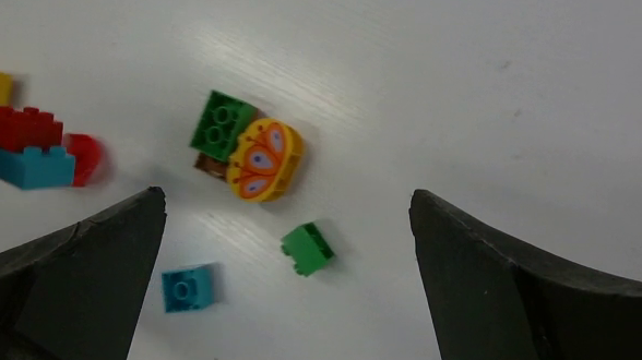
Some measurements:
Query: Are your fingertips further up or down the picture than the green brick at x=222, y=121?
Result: down
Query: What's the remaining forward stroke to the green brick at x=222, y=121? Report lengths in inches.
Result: about 5.6in
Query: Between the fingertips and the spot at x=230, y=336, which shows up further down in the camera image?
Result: the spot at x=230, y=336
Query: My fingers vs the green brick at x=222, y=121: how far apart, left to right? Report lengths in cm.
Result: left 5.6cm
